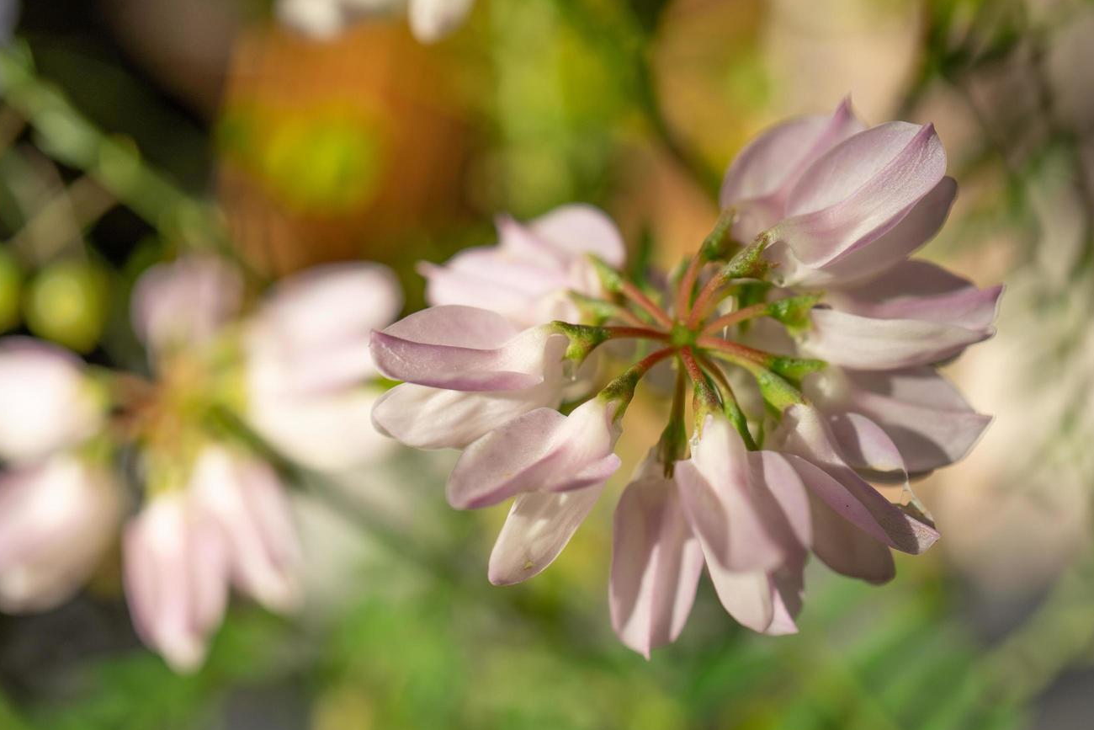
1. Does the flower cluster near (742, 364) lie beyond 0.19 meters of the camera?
no
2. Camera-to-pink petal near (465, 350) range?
about 0.081 meters
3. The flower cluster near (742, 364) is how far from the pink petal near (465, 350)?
about 0.016 meters
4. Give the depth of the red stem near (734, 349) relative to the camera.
about 0.086 meters
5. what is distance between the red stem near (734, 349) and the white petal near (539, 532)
about 0.015 meters
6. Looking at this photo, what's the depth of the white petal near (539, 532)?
about 0.082 meters
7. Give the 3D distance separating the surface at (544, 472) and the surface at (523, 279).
about 0.015 meters
